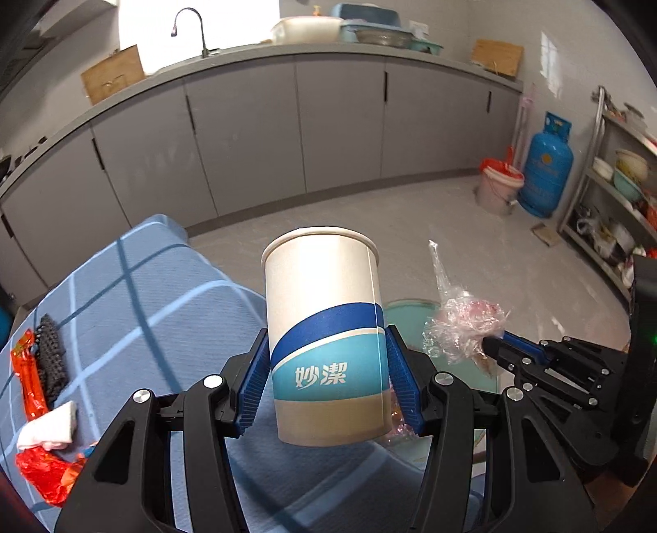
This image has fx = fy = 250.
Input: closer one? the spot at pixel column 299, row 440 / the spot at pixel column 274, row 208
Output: the spot at pixel column 299, row 440
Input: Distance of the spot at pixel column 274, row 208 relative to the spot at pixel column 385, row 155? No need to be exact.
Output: ~615 mm
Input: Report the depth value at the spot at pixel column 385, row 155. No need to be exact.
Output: ~1165 mm
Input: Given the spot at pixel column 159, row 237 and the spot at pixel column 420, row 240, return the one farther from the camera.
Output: the spot at pixel column 420, row 240
